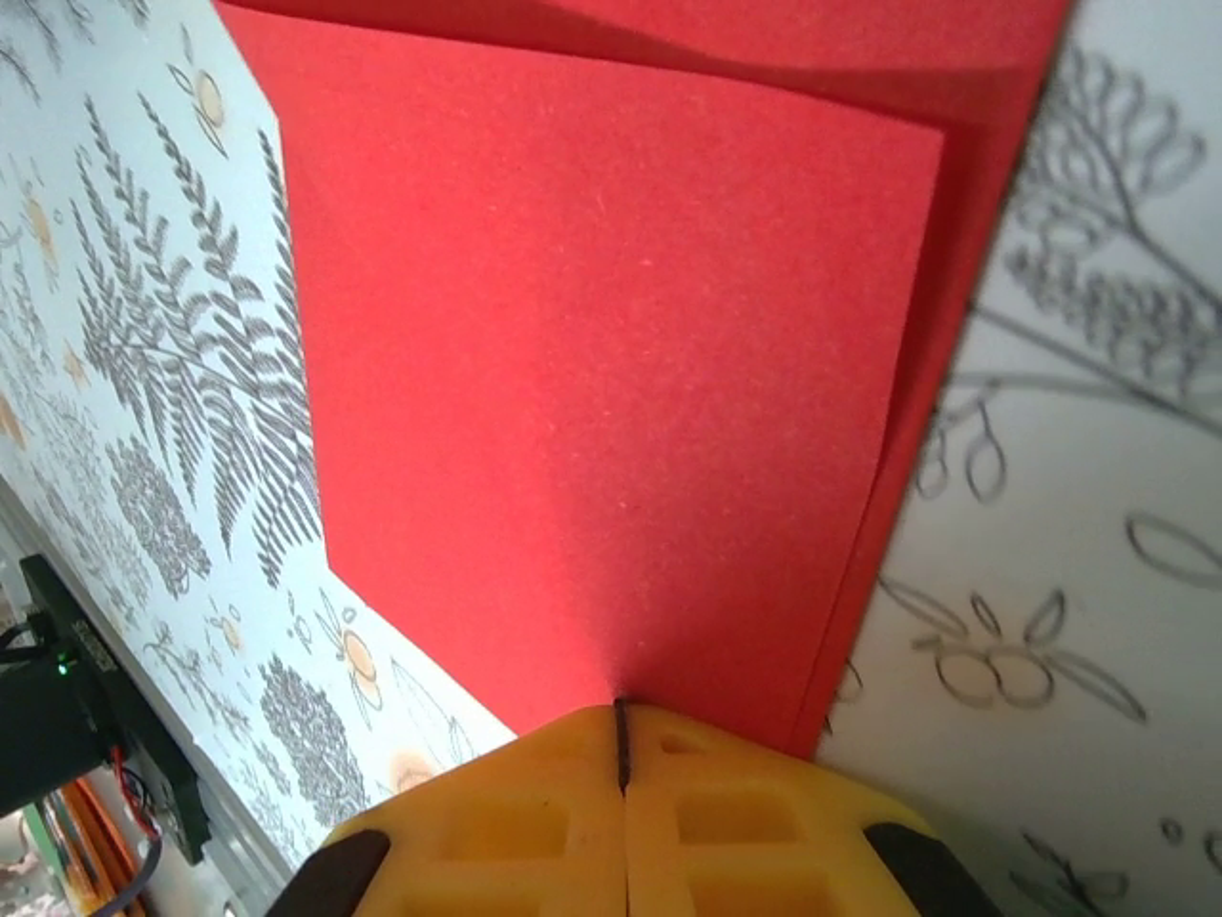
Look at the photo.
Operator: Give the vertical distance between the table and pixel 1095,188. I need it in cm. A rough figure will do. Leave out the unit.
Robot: 0
